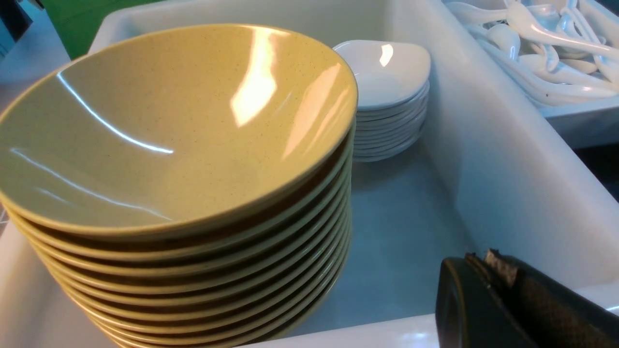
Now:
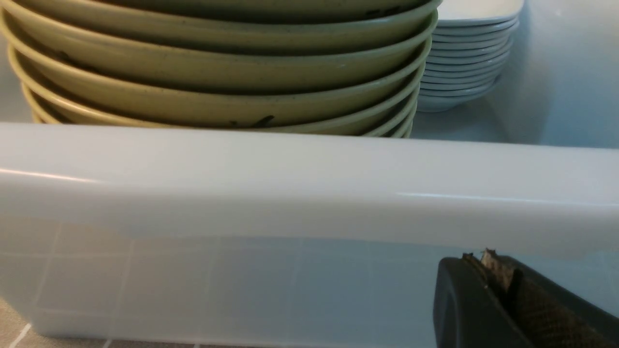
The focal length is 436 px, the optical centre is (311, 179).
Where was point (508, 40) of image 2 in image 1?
[423, 101]
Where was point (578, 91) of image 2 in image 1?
[478, 152]
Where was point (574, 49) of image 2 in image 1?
[471, 115]
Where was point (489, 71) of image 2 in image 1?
[413, 127]
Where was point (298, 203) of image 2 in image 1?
out of view
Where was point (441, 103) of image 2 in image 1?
[381, 159]
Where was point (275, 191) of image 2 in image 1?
out of view
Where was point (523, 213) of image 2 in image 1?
out of view
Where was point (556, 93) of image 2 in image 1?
[465, 147]
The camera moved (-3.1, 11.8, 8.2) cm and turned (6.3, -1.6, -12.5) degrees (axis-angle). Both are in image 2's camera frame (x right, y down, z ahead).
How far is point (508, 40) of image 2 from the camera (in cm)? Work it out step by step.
In image 1: (423, 101)
Lens distortion: small
With the camera's turn undone = (423, 101) rotated by (-6.3, 1.6, 12.5) degrees = (444, 176)
Disparity in y = 176 - 40 = 136 px
Pixels from centre = 176 - 179 = -3 px
Depth = (focal length * move down - pixels from centre * move ahead) / disparity = (436 * 11.8 - (-3) * 8.2) / 136 = (5144.8 - (-24.6)) / 136 = 5169.4 / 136 = 38.0 cm
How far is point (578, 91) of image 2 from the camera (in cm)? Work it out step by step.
In image 1: (478, 152)
Lens distortion: small
With the camera's turn undone = (478, 152) rotated by (-6.3, 1.6, 12.5) degrees = (489, 238)
Disparity in y = 238 - 91 = 147 px
Pixels from centre = 238 - 179 = 59 px
Depth = (focal length * move down - pixels from centre * move ahead) / disparity = (436 * 11.8 - 59 * 8.2) / 147 = (5144.8 - 483.8) / 147 = 4661 / 147 = 31.7 cm
